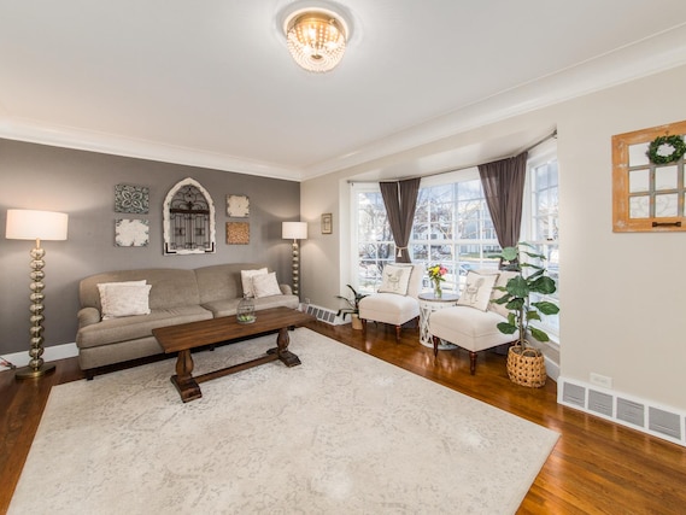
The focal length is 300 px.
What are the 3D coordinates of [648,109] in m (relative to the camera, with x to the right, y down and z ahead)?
(2.08, -1.01, 2.06)

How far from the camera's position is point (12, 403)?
8.08 ft

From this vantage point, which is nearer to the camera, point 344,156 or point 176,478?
point 176,478

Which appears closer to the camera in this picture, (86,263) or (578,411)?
(578,411)

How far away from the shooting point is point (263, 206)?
5.04 m

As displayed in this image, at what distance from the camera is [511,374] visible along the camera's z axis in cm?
276

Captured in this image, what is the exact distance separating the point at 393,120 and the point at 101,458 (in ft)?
11.7

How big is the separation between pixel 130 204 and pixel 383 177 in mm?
3402

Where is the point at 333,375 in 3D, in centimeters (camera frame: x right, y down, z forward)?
(-9, 112, 290)

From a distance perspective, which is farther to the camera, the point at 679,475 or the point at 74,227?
the point at 74,227

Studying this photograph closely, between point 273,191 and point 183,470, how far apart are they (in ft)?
13.6

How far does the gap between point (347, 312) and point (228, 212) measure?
2371 mm

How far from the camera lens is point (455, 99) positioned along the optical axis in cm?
272

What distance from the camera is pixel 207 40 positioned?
1.92 meters

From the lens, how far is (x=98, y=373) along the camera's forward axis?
118 inches

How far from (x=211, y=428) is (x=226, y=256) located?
9.70 ft

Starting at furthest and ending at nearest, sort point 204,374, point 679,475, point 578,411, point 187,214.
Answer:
point 187,214 → point 204,374 → point 578,411 → point 679,475

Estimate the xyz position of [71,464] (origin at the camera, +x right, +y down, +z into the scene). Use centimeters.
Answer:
(-157, 120, 178)

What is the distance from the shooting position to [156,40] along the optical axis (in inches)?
75.6

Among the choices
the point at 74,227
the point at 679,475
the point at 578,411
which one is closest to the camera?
the point at 679,475

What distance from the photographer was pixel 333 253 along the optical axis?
15.9ft

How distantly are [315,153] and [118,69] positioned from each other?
248cm

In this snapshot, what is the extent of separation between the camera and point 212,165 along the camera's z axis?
448 centimetres
